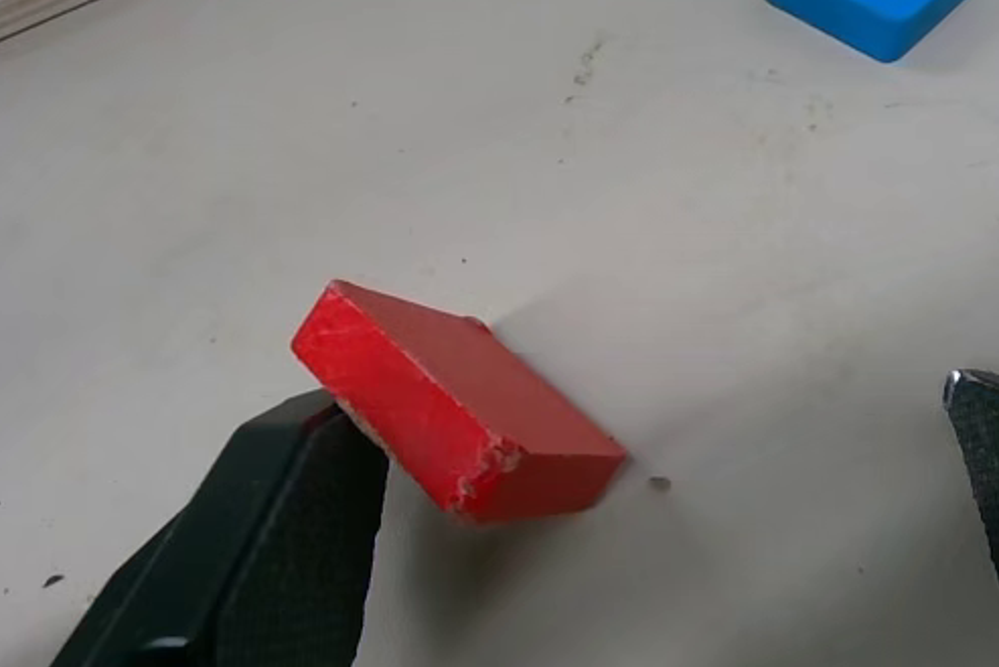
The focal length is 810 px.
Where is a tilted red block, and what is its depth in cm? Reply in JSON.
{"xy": [456, 404], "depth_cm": 7.4}
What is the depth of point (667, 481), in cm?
10.3
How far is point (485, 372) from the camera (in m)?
0.089
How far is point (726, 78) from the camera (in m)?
0.138
